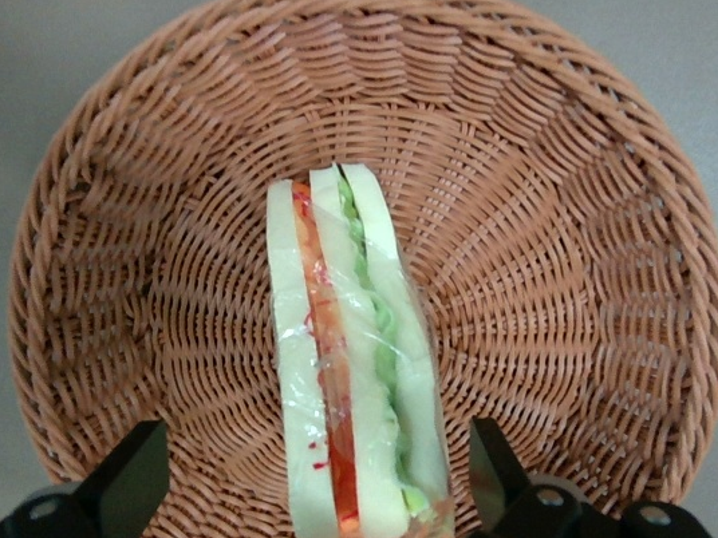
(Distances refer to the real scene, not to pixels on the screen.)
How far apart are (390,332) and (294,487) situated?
0.055 metres

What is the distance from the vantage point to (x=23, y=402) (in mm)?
228

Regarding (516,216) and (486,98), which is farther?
(516,216)

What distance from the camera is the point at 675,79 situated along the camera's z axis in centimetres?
22.5

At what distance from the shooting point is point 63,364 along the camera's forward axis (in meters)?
0.235

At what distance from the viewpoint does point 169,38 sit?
0.193 metres

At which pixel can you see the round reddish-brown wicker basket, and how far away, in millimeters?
(582, 249), 234 millimeters

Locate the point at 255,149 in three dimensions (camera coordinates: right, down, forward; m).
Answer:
(-0.047, -0.055, 0.240)

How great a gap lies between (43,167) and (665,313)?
0.255 metres

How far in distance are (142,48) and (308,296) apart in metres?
0.112

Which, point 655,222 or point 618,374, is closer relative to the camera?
point 655,222

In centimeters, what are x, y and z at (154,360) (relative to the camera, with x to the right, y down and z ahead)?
(-10.4, 4.7, 27.2)

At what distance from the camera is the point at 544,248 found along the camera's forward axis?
0.772 ft

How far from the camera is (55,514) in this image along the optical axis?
10.4 centimetres

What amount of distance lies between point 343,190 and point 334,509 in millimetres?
119

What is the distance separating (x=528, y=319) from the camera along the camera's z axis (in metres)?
0.242

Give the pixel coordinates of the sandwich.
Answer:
(347, 370)

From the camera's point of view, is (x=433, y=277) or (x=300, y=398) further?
(x=433, y=277)

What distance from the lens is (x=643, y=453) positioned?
216 millimetres
